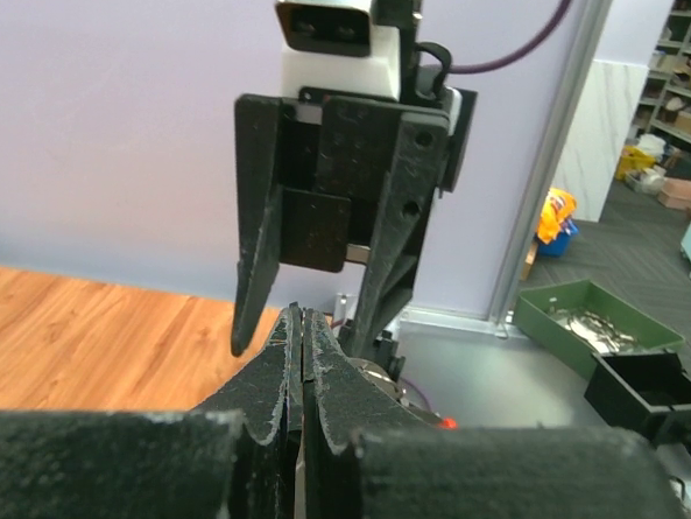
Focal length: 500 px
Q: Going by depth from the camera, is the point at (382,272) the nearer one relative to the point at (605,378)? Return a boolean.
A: True
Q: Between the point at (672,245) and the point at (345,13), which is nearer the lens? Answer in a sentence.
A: In this photo, of the point at (345,13) and the point at (672,245), the one closer to the camera is the point at (345,13).
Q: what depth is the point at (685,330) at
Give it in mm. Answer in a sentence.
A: Looking through the camera, the point at (685,330) is about 2737mm away.
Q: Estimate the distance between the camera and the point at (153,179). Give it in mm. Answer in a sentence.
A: The z-distance from the camera to the point at (153,179) is 876mm.
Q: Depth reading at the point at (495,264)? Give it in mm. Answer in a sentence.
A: Relative to the camera, the point at (495,264) sits at a depth of 919mm.
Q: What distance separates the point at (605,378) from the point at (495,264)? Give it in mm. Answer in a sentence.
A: The distance separating the point at (605,378) and the point at (495,264) is roughly 260mm.
